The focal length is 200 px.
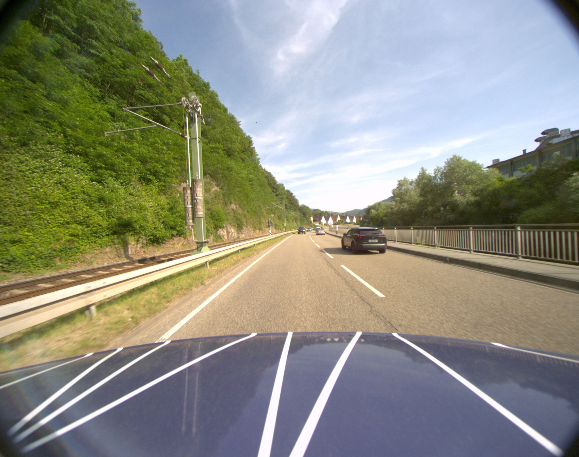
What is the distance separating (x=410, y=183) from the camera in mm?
47379

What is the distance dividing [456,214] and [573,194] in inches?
718

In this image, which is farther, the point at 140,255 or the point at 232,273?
the point at 140,255

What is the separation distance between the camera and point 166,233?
17.1m

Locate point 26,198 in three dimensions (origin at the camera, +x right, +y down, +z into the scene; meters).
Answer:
(-13.04, -1.59, 10.05)

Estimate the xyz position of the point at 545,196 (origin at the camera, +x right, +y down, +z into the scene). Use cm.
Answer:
(2981, -406, 2381)

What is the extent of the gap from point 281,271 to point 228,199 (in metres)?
29.3

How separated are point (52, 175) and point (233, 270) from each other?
42.7 feet

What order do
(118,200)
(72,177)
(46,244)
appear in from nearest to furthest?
(46,244)
(72,177)
(118,200)

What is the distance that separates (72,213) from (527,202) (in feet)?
139

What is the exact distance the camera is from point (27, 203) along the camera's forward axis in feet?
32.8

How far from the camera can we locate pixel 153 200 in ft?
57.3

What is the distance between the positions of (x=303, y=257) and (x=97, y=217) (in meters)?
12.5

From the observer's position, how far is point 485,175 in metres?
31.5

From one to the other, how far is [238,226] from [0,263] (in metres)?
27.7

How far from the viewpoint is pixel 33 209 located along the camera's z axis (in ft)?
33.5

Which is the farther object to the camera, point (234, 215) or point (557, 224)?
point (234, 215)

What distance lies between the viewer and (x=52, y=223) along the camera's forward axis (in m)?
10.6

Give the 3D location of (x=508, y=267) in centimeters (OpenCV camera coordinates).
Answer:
(705, 120, 660)

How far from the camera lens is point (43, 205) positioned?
34.5 ft

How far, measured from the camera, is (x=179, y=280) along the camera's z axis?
576 centimetres

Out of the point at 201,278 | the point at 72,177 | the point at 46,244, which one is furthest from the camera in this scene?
the point at 72,177

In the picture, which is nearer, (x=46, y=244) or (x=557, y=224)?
(x=46, y=244)
